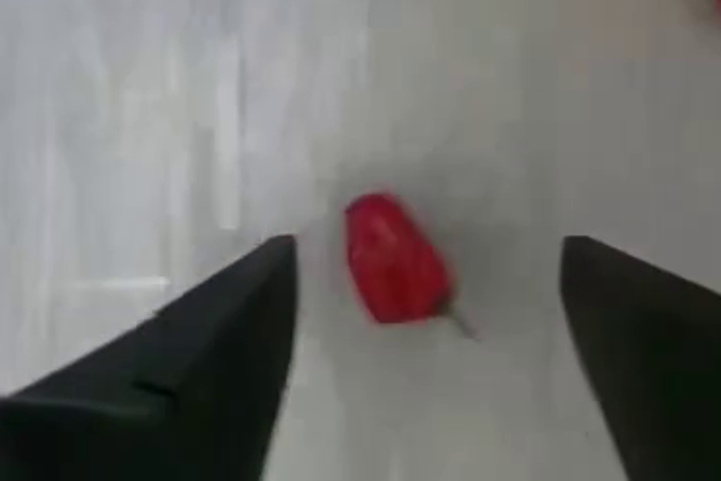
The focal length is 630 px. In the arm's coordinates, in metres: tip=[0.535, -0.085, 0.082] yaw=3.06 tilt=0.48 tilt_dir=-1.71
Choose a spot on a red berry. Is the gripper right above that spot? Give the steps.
Red berry: at (394, 258)
Going straight down, the gripper lands at: (409, 268)
Gap right in the image ≈ -0.004 m
Gap up in the image ≈ 0.003 m
Image right, in the arm's axes = (cos(yaw), sin(yaw)) = (cos(3.06), sin(3.06)) = (-0.997, 0.082)
Image up, in the arm's axes = (-sin(yaw), cos(yaw)) = (-0.082, -0.997)
Move = gap right × image right + gap up × image up = -0.004 × (-0.997, 0.082) + 0.003 × (-0.082, -0.997) = (0.004, -0.003) m
Target = tip + move = (0.535, -0.085) + (0.004, -0.003) = (0.539, -0.088) m
Distance to move = √(0.004² + (-0.003)²) = 0.005 m
Lined up (within 0.02 m)? 0.005 < 0.02, so yes
